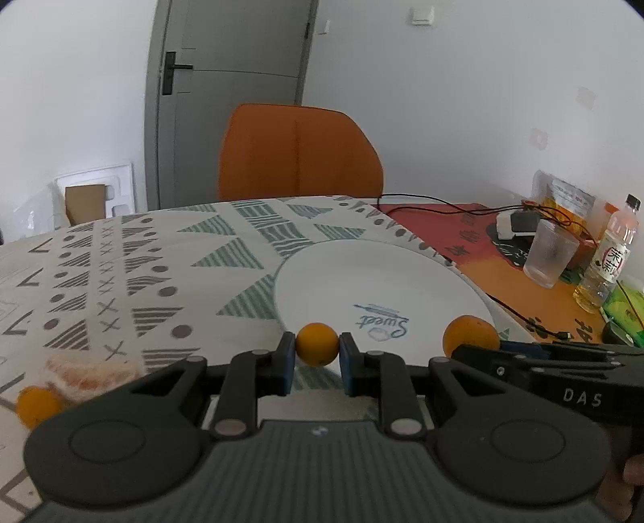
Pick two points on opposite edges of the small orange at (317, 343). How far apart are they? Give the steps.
Physical span ≈ 2.2 cm
Edges: (317, 322), (317, 366)
Span in pixels = 366 - 322 = 44 px
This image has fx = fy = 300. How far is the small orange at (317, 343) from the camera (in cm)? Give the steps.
Distance = focal length * physical span / span in pixels = 300 * 2.2 / 44 = 15.0 cm
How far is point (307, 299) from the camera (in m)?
0.263
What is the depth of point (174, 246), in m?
0.328
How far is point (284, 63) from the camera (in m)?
1.372
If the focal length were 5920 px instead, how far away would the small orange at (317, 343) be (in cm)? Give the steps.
Distance = focal length * physical span / span in pixels = 5920 * 2.2 / 44 = 296.0 cm
